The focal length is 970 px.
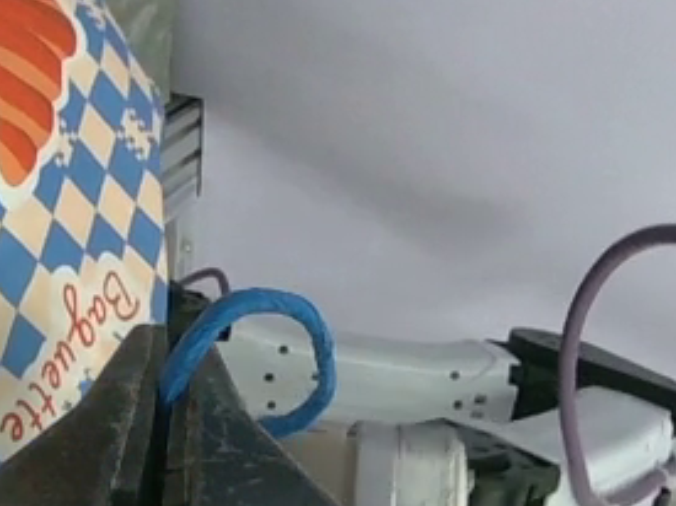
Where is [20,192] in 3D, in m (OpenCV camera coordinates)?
(-0.072, -0.014, 0.212)

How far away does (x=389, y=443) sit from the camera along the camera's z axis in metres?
0.37

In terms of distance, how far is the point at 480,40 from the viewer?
75.1 cm

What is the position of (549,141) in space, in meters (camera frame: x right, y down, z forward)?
(0.163, -0.088, 0.776)

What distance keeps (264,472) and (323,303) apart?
2.679 feet

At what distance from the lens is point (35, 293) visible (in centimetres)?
21.0

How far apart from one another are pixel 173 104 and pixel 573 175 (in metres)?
0.33

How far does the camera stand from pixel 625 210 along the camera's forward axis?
78.7cm

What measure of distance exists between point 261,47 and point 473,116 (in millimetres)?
182

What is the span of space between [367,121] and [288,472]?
2.387 feet

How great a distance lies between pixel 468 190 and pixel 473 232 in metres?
0.04

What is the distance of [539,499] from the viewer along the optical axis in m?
0.41

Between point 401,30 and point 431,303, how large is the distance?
0.25 metres

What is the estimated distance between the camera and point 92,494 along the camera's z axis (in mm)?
82

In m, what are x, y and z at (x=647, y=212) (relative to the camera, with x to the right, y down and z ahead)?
(0.239, -0.032, 0.784)

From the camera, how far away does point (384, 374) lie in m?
0.57

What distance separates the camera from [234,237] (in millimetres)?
897

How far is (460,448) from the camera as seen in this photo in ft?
1.24
